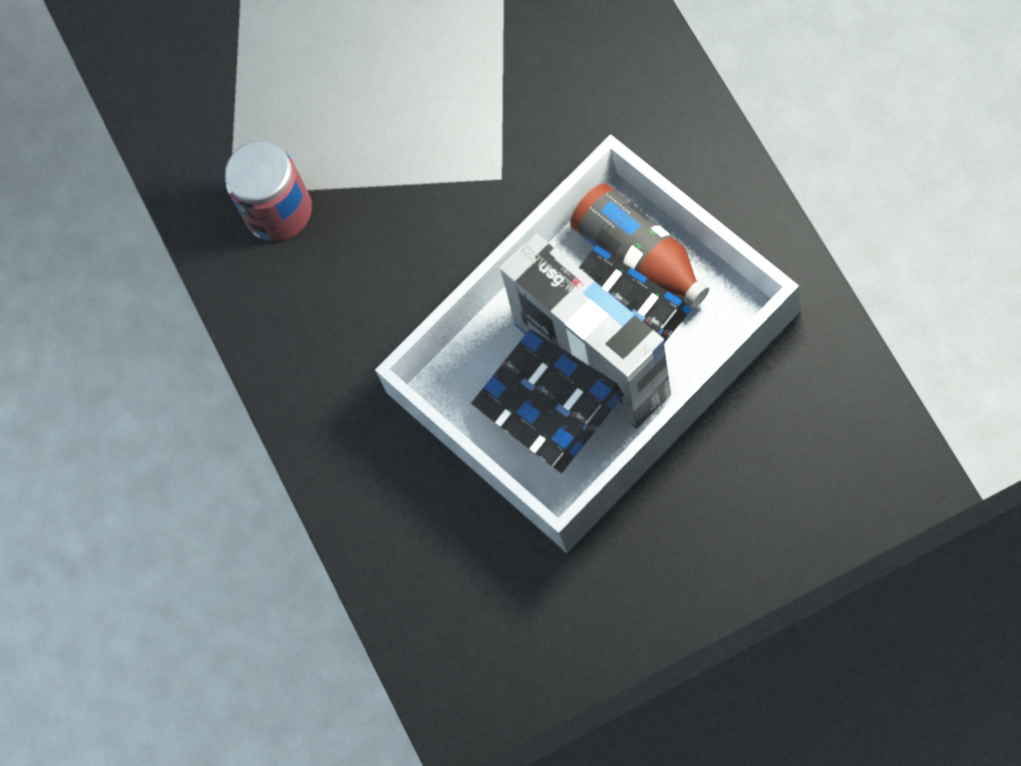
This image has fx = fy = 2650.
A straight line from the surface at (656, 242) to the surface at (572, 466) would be 28 centimeters long.
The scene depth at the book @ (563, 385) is 304 centimeters.
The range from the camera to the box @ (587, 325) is 297 centimeters.
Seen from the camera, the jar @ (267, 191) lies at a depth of 314 centimeters.
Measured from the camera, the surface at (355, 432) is 314 centimeters away.
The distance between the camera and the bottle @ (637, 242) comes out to 310 centimeters.
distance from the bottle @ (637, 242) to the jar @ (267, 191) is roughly 44 centimeters
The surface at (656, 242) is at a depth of 310 centimeters.
